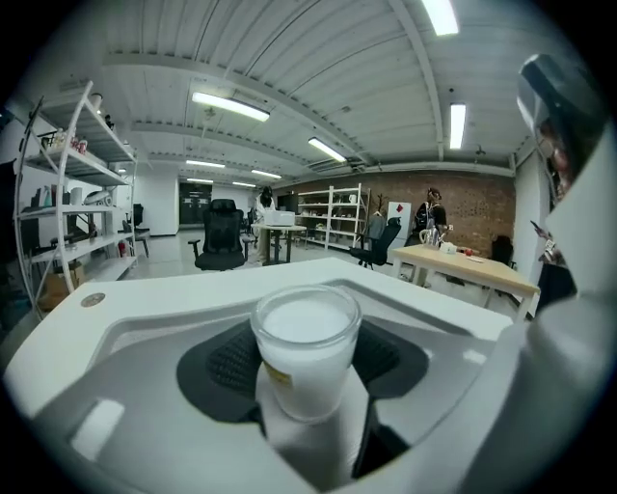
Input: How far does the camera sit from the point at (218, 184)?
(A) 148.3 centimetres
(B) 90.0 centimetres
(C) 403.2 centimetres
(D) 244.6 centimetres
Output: C
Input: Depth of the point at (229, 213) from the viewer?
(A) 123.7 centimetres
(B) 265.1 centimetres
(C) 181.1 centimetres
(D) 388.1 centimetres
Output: A
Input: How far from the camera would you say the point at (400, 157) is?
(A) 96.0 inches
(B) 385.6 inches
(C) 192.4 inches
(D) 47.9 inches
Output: A
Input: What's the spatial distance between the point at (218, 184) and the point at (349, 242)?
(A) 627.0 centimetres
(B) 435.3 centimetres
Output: B
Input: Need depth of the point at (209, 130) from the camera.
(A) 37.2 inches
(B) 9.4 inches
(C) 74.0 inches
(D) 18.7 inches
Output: C
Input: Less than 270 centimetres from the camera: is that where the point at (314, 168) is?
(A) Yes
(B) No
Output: B
